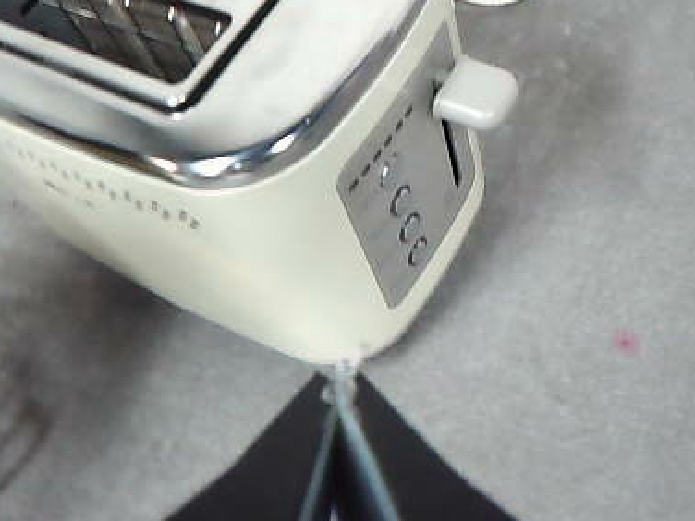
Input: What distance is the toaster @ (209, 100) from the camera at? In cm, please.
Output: Looks like 28.7cm.
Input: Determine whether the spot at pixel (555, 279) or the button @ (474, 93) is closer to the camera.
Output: Looks like the button @ (474, 93).
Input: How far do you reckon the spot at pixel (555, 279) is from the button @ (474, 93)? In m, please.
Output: Estimated: 0.141m.
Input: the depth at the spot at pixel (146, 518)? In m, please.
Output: Looks like 0.413m.
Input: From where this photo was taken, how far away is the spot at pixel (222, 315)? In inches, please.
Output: It's about 16.0in away.
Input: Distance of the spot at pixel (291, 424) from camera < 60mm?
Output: nope
